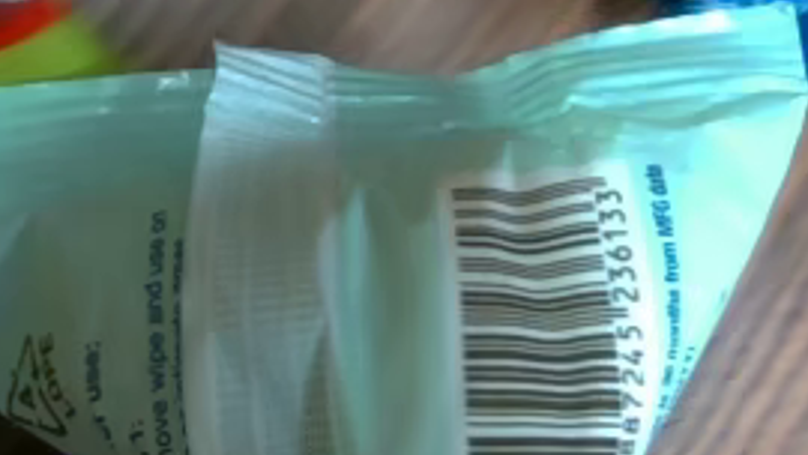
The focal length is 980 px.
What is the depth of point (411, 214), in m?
0.071
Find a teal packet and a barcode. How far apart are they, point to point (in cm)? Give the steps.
Teal packet: pixel (474, 234), depth ≈ 7.1 cm
Barcode: pixel (543, 297), depth ≈ 6.9 cm
Difference across the image ≈ 0.7 cm
Depth difference = 7.1 - 6.9 = 0.2 cm
Distance = sqrt(difference across the image^2 + depth difference^2) = sqrt(0.7^2 + 0.2^2) = 0.7 cm
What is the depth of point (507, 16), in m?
0.129
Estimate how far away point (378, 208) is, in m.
0.071
